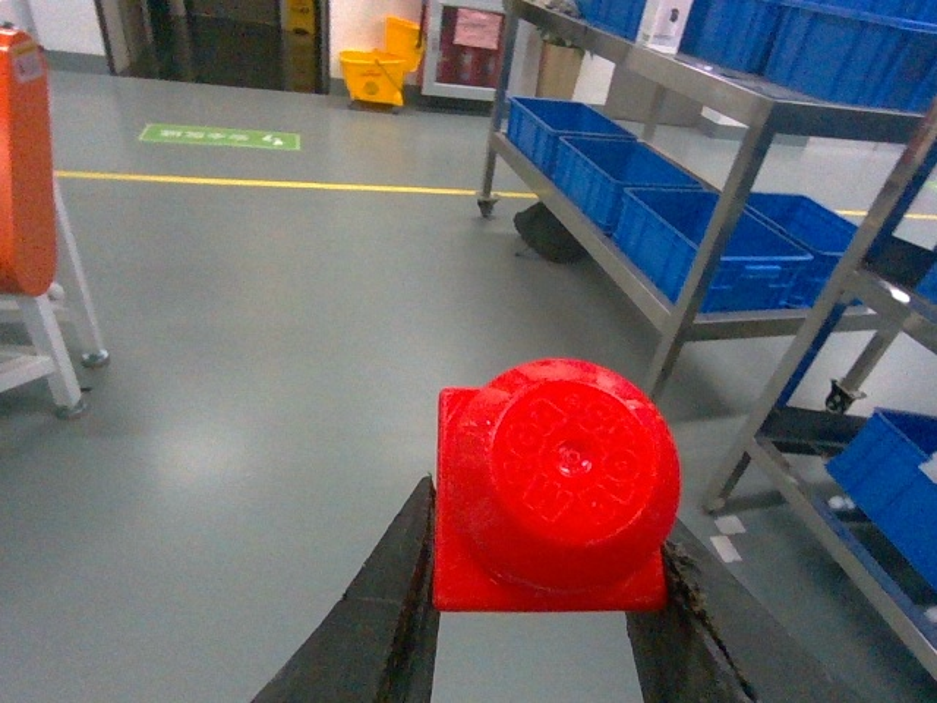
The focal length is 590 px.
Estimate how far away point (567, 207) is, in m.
1.929
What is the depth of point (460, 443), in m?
0.076
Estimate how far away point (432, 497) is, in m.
0.091
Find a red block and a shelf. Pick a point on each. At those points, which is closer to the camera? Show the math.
Red block: pixel (565, 478), depth ≈ 6.8 cm
Shelf: pixel (703, 93), depth ≈ 130.2 cm
Comparison: 6.8 < 130.2
Closer: red block
